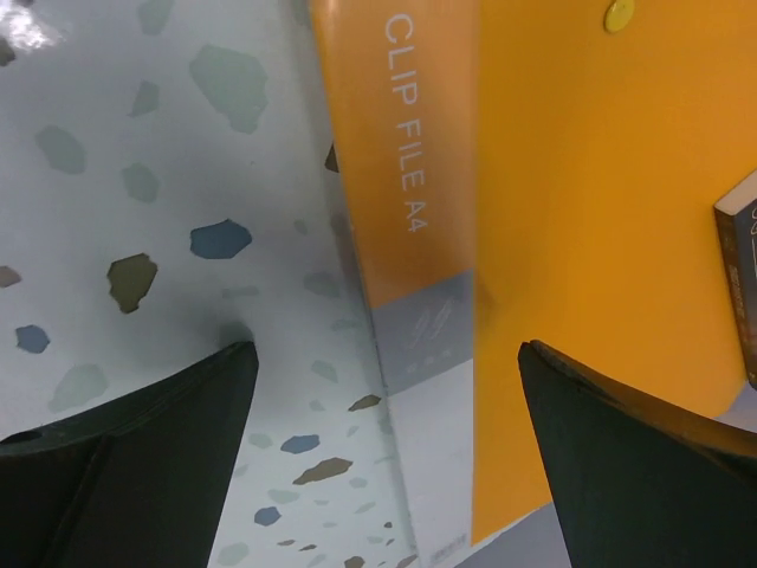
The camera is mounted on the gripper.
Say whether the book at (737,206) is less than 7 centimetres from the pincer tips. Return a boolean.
false

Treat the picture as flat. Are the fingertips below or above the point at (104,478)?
above

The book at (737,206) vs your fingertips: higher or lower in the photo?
higher

